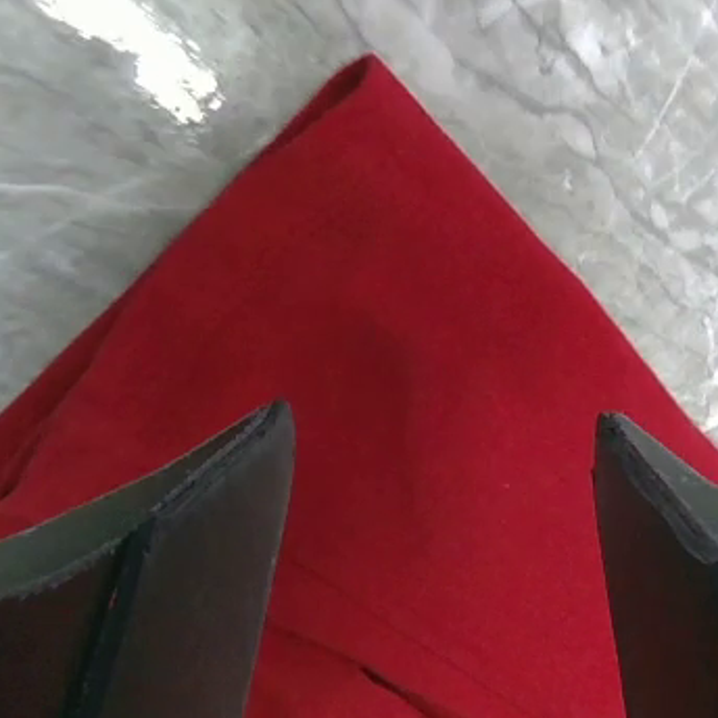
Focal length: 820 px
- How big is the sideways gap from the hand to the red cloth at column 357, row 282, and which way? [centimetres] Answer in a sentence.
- The horizontal offset in the image from the tool tip to the red cloth at column 357, row 282 is 2.5 cm left.
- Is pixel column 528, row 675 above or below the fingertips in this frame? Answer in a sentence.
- In the frame, pixel column 528, row 675 is below the fingertips.
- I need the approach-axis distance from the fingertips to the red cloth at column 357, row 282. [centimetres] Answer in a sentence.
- In the pointing direction, the distance still to close between the jaws and the red cloth at column 357, row 282 is 6.5 cm.
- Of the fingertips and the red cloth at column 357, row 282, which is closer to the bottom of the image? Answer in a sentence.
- The fingertips are closer to the bottom edge than the red cloth at column 357, row 282.
